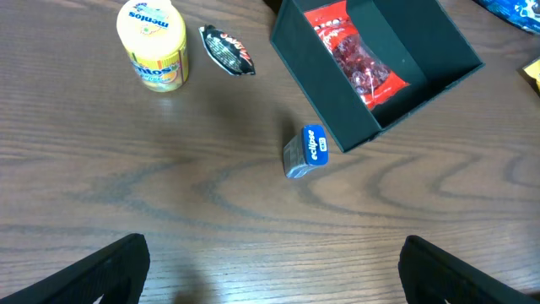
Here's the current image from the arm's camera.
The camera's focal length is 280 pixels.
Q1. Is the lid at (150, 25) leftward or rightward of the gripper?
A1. Left

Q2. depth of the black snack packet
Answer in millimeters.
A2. 329 mm

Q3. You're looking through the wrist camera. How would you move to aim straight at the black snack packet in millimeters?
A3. Left by 56 mm, up by 39 mm

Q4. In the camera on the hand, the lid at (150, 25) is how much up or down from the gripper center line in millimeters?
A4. Up by 67 mm

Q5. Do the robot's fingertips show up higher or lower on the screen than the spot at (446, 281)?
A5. Higher

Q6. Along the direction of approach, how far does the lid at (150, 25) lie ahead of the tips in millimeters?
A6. 184 mm

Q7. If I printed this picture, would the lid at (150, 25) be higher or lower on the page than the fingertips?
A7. Higher

